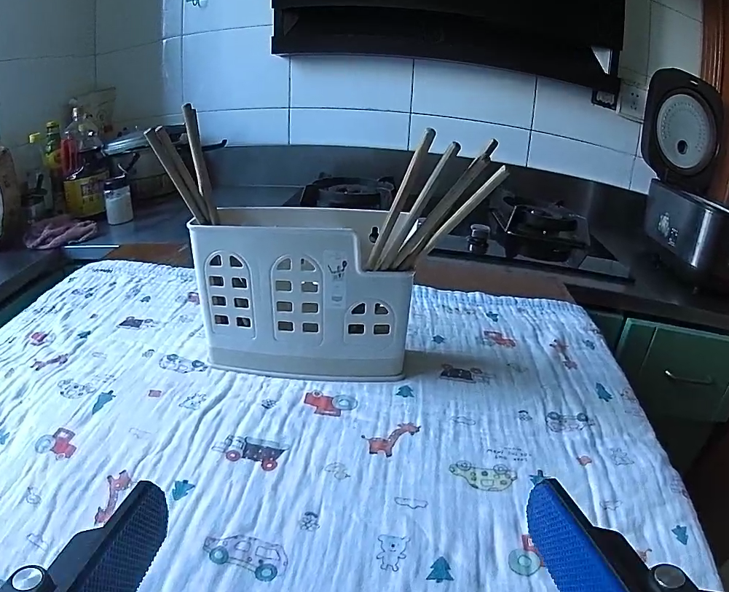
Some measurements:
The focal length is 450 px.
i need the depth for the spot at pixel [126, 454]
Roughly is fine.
approximately 300 mm
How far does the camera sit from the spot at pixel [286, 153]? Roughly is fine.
approximately 1203 mm
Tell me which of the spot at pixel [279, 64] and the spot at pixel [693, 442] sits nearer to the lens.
the spot at pixel [693, 442]
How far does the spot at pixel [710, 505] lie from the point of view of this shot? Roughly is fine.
approximately 809 mm
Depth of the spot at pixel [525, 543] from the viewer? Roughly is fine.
approximately 249 mm
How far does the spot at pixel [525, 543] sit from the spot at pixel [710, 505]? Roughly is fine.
approximately 1036 mm
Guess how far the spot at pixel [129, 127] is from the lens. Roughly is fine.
approximately 1220 mm
